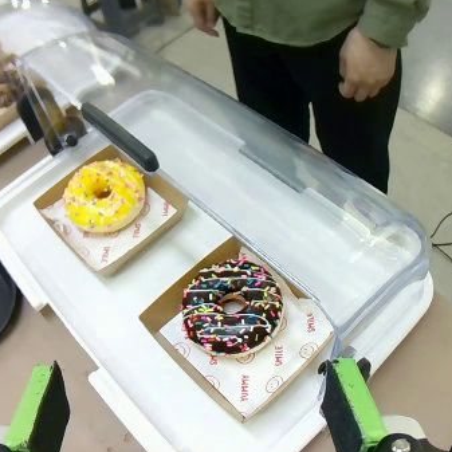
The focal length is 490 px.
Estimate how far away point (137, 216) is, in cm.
52.5
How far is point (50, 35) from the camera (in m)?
0.51
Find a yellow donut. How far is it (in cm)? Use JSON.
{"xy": [105, 195], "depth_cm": 53.3}
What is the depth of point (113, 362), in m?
0.43
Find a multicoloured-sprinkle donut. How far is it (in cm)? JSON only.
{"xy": [242, 283], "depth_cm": 43.1}
